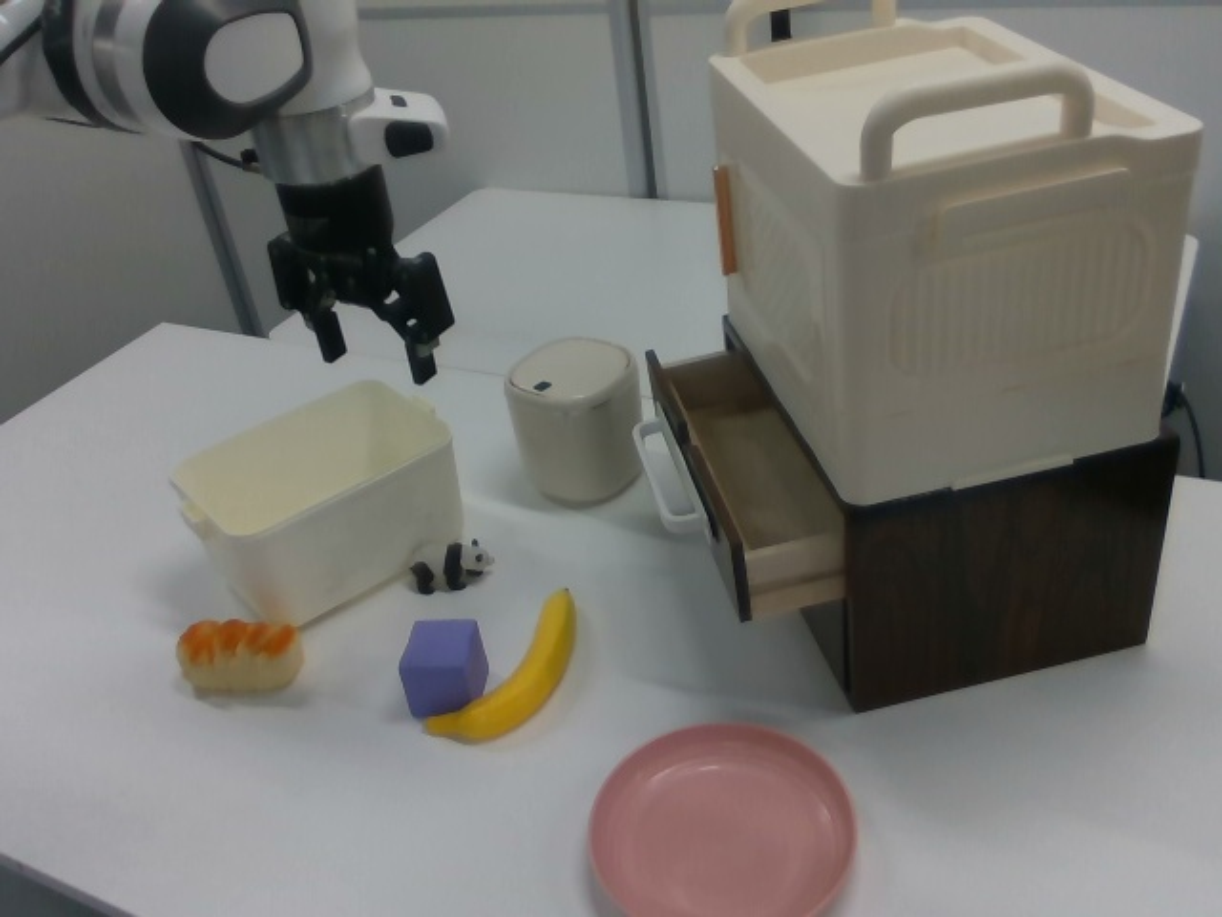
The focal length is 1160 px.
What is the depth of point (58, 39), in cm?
67.8
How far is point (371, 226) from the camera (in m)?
0.813
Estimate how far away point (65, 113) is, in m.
0.717
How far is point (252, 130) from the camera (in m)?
0.769
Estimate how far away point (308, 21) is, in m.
0.719
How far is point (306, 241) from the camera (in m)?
0.810
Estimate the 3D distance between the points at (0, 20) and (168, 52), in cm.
12.3
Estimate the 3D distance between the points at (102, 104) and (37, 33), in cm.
5.7
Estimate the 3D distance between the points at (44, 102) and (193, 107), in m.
0.117
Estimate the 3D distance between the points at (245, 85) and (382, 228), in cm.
16.4
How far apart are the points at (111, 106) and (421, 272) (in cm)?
22.4
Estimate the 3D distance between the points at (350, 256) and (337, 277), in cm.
2.7
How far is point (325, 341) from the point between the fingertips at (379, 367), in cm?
4.8
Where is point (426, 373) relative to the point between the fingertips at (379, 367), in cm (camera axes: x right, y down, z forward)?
4.3, 0.7, -3.6
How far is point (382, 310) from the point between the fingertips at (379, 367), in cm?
7.8
